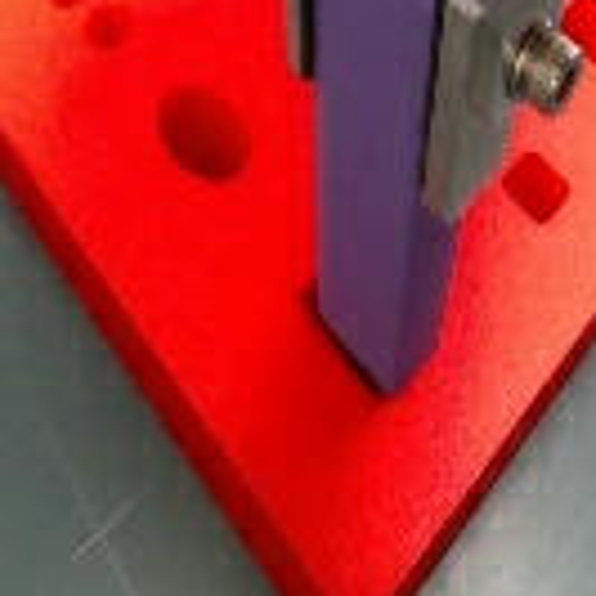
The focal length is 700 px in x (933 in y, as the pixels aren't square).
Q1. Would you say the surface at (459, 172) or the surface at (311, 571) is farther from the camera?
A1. The surface at (311, 571).

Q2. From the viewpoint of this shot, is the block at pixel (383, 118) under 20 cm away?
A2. Yep.

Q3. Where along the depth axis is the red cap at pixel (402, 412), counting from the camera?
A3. I can't tell, because I don't see any red cap.

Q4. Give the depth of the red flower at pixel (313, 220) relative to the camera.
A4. This image doesn't seem to have a red flower in it.

